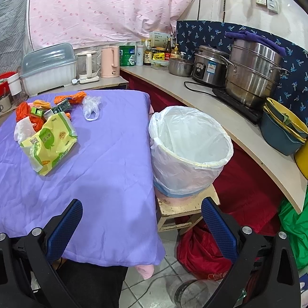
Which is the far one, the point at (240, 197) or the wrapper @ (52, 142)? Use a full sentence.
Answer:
Out of the point at (240, 197) and the wrapper @ (52, 142), the one further from the camera is the point at (240, 197).
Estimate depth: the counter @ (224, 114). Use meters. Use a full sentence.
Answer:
The range from the camera to the counter @ (224, 114) is 0.537 meters.
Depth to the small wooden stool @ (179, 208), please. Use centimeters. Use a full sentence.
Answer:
The z-distance from the camera to the small wooden stool @ (179, 208) is 51.4 centimeters.
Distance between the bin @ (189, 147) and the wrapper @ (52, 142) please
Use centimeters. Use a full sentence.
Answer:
The estimated distance from the wrapper @ (52, 142) to the bin @ (189, 147) is 46.7 centimeters.
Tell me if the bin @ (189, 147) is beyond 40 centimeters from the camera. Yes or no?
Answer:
Yes
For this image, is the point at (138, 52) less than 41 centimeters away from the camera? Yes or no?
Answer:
No
